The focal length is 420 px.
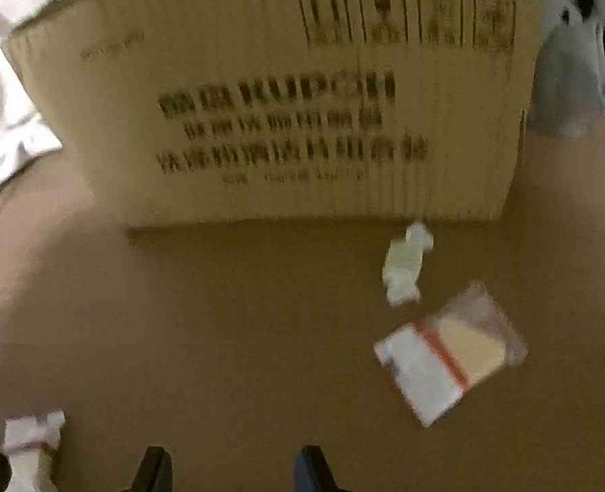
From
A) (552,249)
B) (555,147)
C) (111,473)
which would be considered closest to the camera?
(111,473)

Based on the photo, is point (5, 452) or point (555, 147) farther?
point (555, 147)

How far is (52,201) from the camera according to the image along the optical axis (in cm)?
30.5

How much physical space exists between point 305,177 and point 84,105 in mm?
114

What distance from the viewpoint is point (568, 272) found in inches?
7.82

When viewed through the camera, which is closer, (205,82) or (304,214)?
(205,82)

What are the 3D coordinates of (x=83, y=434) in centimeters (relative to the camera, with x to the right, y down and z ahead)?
(-10.5, 8.8, 16.7)

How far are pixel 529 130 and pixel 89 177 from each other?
307mm

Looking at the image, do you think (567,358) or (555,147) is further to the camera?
(555,147)

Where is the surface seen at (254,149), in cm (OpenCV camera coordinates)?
(-2.2, -4.7, 19.9)

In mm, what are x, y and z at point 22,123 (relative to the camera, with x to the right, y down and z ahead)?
(-296, -156, 381)

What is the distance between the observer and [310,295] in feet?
0.676

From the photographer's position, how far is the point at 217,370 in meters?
0.183

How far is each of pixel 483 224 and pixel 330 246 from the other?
3.51 inches

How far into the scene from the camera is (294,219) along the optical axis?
9.51 inches

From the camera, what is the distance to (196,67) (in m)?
0.164

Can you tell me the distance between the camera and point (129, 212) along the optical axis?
9.46 inches

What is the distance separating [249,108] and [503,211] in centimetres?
15.4

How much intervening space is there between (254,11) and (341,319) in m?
0.139

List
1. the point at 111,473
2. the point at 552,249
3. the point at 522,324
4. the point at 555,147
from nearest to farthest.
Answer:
the point at 111,473 → the point at 522,324 → the point at 552,249 → the point at 555,147

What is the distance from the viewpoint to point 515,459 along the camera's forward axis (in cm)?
14.1

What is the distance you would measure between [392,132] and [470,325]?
3.59 inches

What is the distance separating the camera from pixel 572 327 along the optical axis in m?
0.177
